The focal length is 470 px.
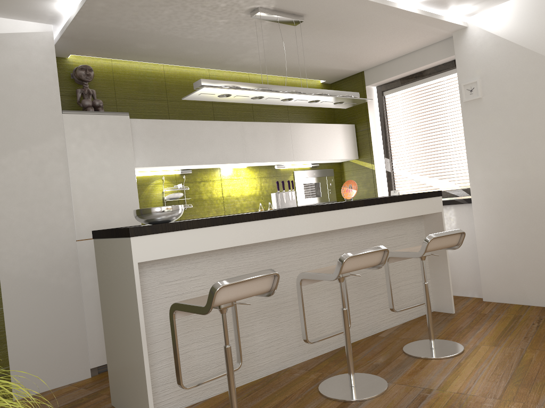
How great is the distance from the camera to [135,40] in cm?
394

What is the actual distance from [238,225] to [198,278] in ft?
1.39

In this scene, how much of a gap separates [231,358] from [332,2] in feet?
8.95

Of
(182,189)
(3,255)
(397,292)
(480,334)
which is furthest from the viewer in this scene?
(182,189)

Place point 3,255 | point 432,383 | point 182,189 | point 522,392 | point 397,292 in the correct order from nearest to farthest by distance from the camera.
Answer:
point 522,392
point 432,383
point 3,255
point 397,292
point 182,189

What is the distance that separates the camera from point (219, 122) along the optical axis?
467cm

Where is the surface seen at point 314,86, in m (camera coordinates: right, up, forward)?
(0.54, 1.49, 5.97)

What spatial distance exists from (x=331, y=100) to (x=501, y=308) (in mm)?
2453

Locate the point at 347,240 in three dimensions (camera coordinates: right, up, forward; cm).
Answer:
(61, -30, 384)

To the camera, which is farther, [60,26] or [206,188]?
[206,188]

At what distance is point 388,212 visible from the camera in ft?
12.6

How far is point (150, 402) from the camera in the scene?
254 centimetres

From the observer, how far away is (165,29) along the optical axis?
378 centimetres

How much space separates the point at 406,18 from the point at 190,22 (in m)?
1.88

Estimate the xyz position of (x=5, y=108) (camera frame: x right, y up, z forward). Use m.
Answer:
(-1.94, 0.69, 3.42)

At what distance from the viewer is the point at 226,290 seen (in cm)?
216

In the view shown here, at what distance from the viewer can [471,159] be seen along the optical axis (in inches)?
182

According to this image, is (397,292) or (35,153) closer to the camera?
(35,153)

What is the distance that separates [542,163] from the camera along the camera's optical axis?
162 inches

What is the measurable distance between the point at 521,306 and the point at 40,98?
4.43 meters

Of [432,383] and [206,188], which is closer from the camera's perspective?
[432,383]

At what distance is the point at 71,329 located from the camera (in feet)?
11.7

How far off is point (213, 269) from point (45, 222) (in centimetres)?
142
